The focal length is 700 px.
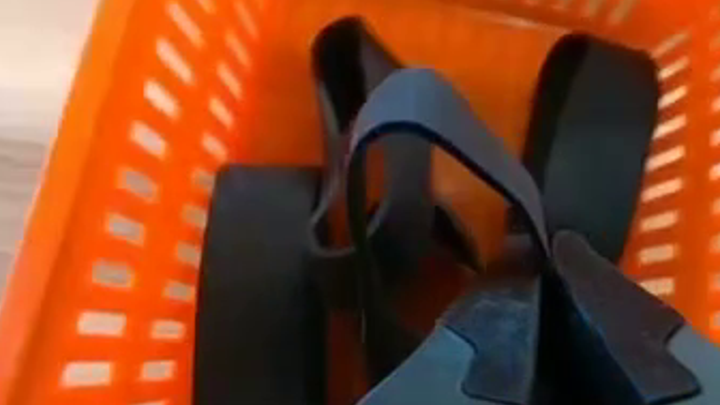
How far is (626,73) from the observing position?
0.137 m

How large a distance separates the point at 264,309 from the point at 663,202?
0.270 feet

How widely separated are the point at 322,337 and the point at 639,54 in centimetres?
8.6

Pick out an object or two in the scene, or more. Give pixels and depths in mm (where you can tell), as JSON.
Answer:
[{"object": "black rubber band", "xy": [425, 136]}, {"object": "orange basket", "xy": [470, 39], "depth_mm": 160}]

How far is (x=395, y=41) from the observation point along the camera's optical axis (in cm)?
15.9

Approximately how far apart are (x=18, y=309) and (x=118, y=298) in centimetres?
1.9

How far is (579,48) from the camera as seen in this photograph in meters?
0.139

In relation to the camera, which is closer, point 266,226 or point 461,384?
point 461,384

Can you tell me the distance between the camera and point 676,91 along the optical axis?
141 millimetres

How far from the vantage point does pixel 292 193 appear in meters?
0.136

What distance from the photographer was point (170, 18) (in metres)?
0.113

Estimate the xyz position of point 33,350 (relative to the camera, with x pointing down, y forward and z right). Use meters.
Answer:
(0.018, 0.095, -0.040)

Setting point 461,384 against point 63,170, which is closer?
point 461,384

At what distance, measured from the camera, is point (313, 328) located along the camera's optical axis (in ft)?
0.423

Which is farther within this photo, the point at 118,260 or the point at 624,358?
the point at 118,260

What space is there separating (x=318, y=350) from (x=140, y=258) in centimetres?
3.4

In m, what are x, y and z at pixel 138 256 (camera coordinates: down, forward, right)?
(0.008, 0.117, -0.034)

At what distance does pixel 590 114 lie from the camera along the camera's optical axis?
134mm
